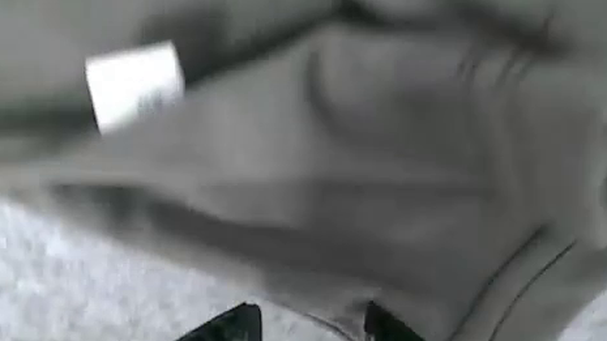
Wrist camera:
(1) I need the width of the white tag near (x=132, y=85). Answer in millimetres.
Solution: 14 millimetres
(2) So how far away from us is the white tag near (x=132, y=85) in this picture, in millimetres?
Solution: 135 millimetres
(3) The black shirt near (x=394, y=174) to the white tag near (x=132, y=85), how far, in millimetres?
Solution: 64 millimetres
